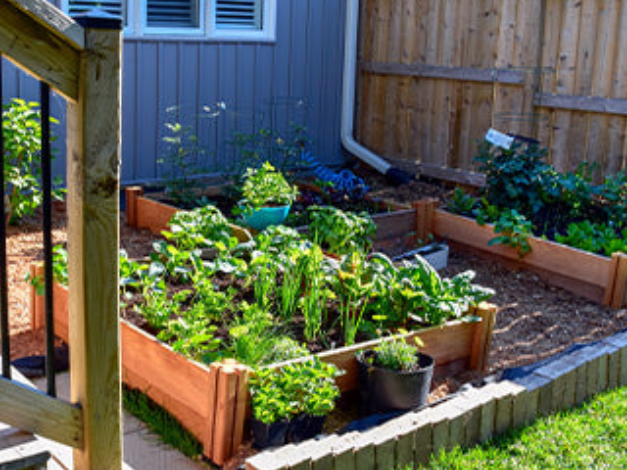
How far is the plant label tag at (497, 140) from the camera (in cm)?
676.6
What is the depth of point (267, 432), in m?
3.201
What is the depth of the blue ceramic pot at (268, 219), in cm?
595.7
